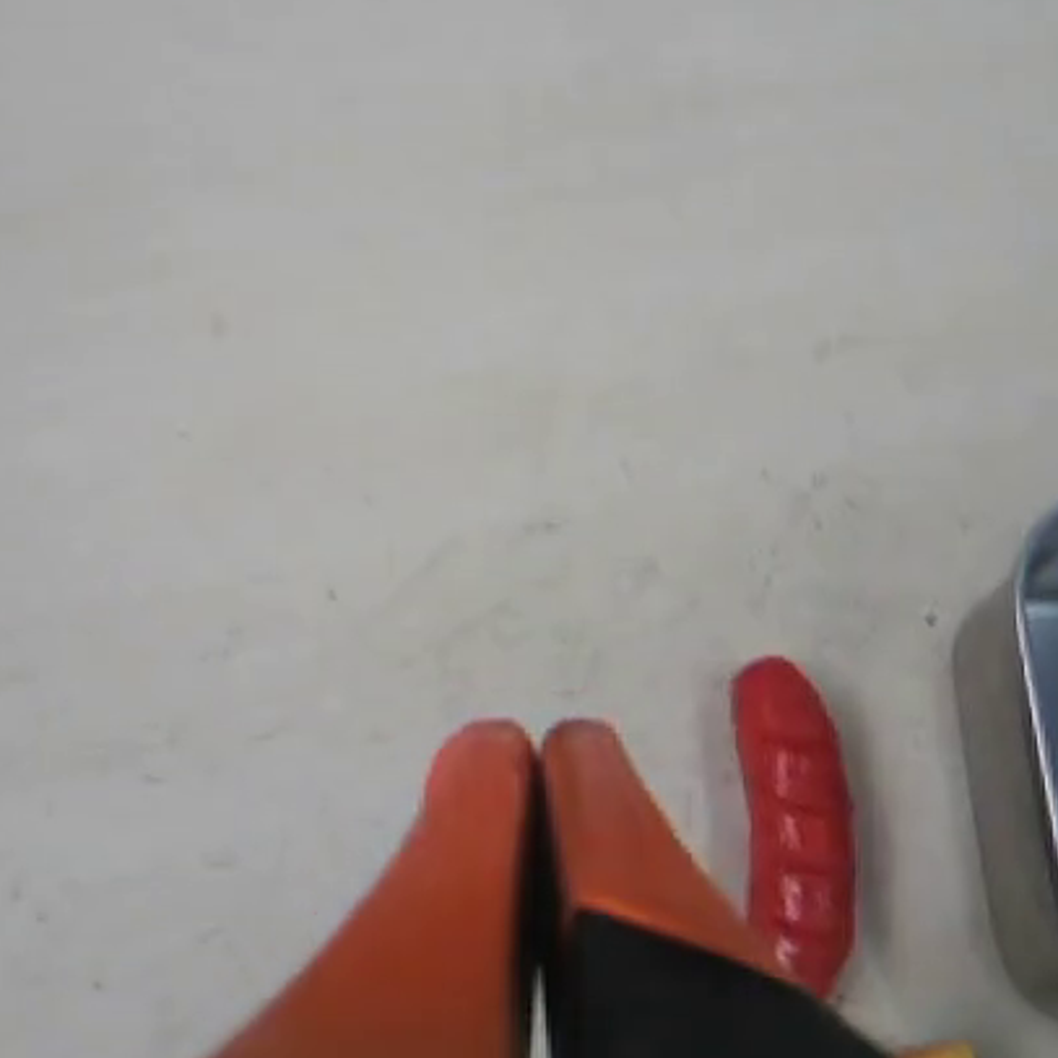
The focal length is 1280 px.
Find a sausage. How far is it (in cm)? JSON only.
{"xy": [799, 905], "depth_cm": 32.2}
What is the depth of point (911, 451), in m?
0.42
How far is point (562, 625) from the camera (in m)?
0.37
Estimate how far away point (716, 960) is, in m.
0.08
